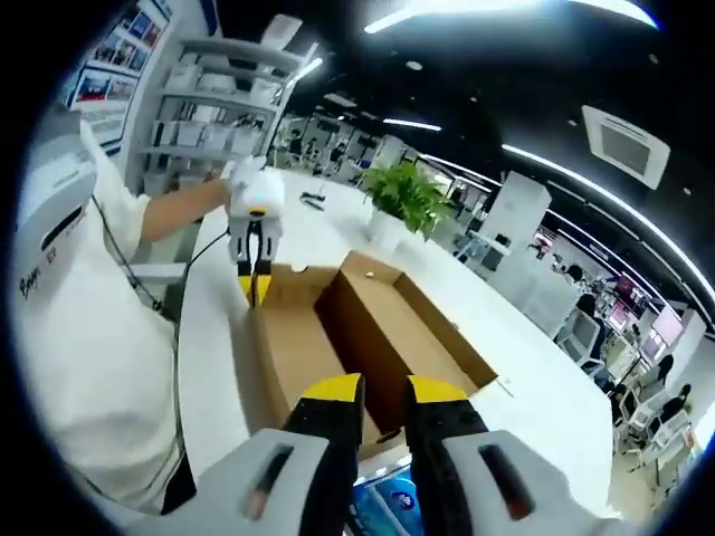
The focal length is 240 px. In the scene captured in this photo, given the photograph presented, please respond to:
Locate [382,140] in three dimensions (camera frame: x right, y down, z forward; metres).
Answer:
(0.130, -3.221, 5.051)

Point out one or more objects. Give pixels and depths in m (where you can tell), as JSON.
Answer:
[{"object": "white shirt", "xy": [89, 335]}, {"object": "potted plant", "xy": [408, 200], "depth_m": 0.776}]

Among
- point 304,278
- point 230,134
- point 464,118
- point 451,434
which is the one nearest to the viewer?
point 451,434

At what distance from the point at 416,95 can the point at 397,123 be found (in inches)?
72.87

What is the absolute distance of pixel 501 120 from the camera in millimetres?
2559

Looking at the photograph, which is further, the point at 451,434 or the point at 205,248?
the point at 205,248

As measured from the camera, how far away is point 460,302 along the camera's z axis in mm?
752

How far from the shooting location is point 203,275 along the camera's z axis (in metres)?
0.360

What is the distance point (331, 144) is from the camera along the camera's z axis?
5.139m

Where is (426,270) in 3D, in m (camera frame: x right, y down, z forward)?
(0.185, -0.008, 0.876)

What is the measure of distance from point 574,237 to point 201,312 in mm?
6334

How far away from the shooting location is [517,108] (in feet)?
6.614

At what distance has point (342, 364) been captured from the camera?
0.342 meters

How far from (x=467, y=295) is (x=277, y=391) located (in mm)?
775

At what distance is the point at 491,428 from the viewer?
316mm

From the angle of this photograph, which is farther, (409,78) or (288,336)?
(409,78)

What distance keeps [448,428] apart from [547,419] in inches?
22.17

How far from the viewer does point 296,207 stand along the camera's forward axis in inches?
35.98
